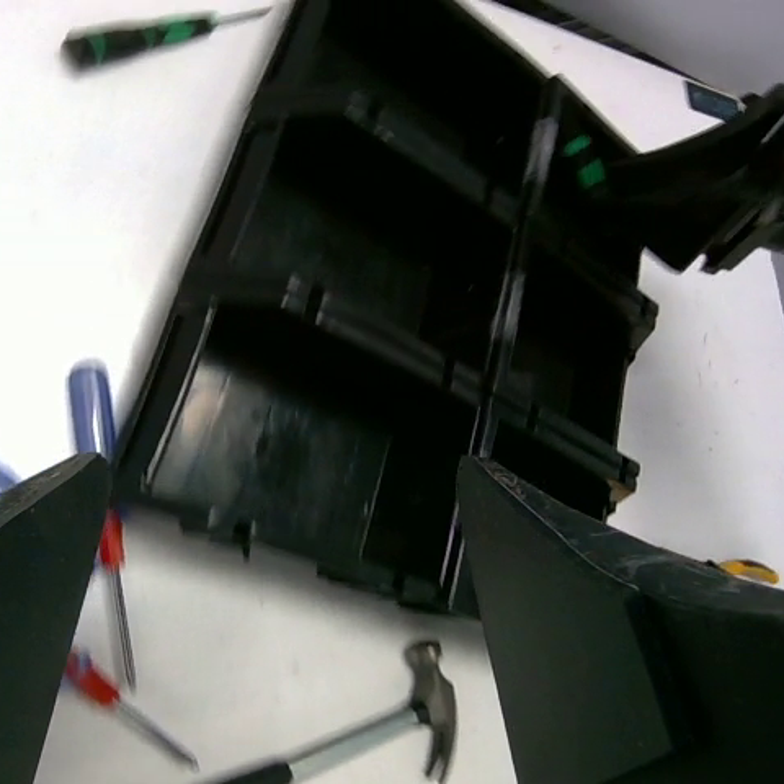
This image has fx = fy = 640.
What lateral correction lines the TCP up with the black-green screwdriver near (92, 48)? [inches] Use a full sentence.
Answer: The side offset from the fingertips to the black-green screwdriver near (92, 48) works out to 4.5 inches left.
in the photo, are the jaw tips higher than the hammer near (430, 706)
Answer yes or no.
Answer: Yes.
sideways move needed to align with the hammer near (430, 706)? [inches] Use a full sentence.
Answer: The horizontal offset in the image from the tool tip to the hammer near (430, 706) is 3.3 inches right.
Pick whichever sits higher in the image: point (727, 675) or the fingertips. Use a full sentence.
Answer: The fingertips are higher in the image.
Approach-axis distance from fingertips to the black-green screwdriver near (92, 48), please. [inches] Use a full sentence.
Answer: The fingertips would come level with the black-green screwdriver near (92, 48) after a forward move of 11.5 inches.
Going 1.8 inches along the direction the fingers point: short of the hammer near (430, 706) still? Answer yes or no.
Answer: No
